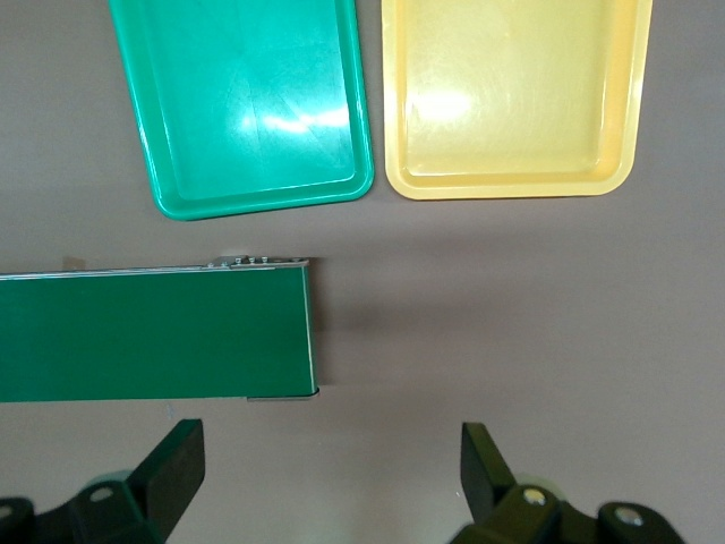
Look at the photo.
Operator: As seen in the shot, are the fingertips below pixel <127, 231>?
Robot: Yes.
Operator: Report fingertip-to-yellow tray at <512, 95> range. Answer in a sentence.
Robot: Distance from the claw tips to the yellow tray at <512, 95> is estimated at 43.9cm.
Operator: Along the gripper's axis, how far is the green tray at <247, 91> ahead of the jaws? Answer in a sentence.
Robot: The fingertips would draw level with the green tray at <247, 91> after a forward move of 35.4cm.
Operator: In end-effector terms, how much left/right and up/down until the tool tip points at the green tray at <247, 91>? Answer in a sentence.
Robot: In the wrist camera view, aligning the jaws with the green tray at <247, 91> takes a move of 11.8cm left and 22.5cm up.
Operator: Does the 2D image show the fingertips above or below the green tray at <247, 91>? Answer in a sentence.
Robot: In the 2D image, the fingertips are below the green tray at <247, 91>.
